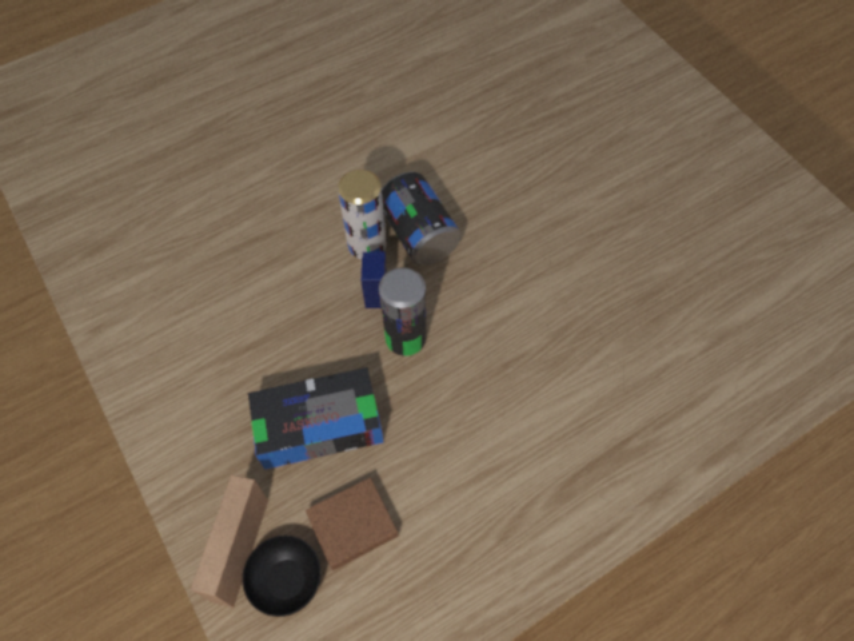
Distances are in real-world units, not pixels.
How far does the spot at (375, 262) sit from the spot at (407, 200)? 10 centimeters.
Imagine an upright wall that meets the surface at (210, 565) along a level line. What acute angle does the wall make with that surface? 90°.
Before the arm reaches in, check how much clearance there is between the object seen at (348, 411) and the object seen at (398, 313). 5 centimeters.
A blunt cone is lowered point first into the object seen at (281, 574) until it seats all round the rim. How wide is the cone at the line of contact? 8 centimeters.
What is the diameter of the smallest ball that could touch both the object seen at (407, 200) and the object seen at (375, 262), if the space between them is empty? 3 centimeters.
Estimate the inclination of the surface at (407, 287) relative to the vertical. 90°.
